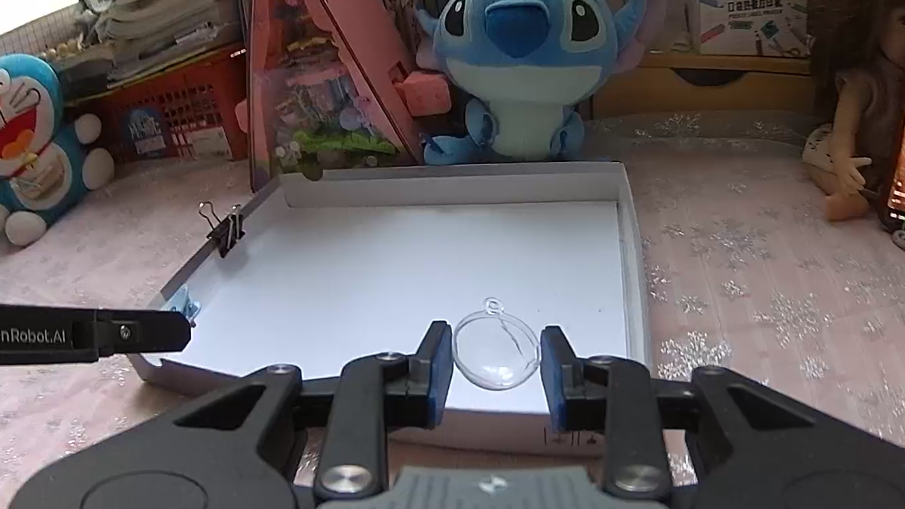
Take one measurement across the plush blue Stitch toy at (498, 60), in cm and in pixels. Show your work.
Real size: about 19.8 cm
Endpoints: (418, 63), (641, 55)
Size in pixels = sqrt((641 - 418)^2 + (63 - 55)^2) = 223 px
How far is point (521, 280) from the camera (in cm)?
31.4
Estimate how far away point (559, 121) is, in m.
0.393
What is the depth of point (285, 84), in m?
0.418
